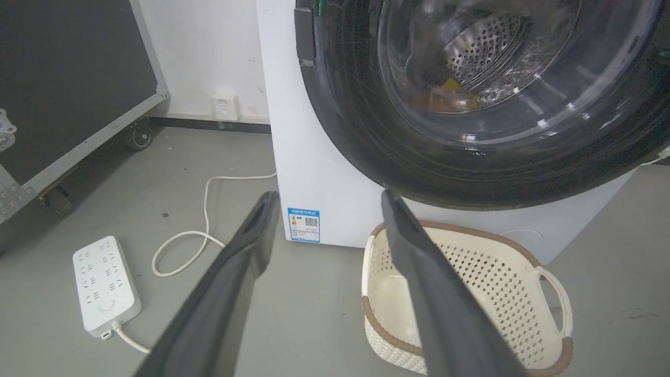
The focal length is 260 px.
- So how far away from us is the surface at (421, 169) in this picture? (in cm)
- 39.6 cm
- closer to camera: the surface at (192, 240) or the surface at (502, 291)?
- the surface at (502, 291)
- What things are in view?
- Washing machine, laundry basket, power strip, white cable, wall outlet, black wheeled case, gripper fingers
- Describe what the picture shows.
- Two dark gripper fingers point toward a white front-loading washing machine with a cream basket in front of it, while a white power strip and a black wheeled case sit to the left on a grey floor.
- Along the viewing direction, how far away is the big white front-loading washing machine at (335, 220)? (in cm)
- 54.5 cm
